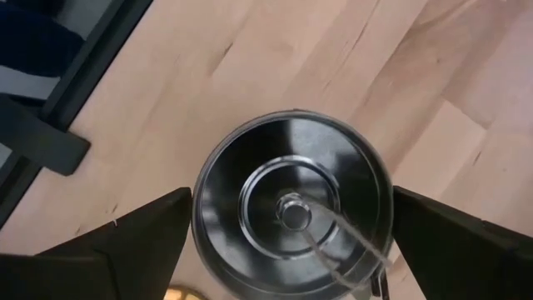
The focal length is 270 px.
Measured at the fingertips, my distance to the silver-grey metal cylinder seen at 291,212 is 13 mm.
